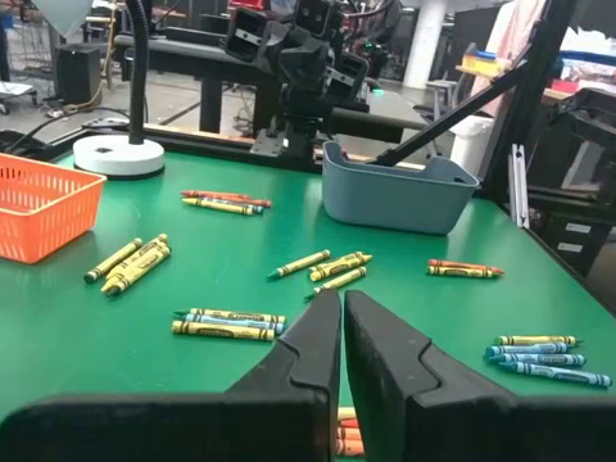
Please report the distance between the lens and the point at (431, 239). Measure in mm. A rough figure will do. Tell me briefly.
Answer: The camera depth at the point at (431, 239) is 552 millimeters.
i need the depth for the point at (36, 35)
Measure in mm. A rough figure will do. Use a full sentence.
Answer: The point at (36, 35) has a depth from the camera of 4494 millimeters.
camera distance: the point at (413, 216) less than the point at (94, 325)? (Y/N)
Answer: N.
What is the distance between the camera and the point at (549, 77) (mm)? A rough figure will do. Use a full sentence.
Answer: The distance from the camera to the point at (549, 77) is 667 millimeters.
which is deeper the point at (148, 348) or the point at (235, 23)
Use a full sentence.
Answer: Comparing the point at (235, 23) and the point at (148, 348), the more distant object is the point at (235, 23).
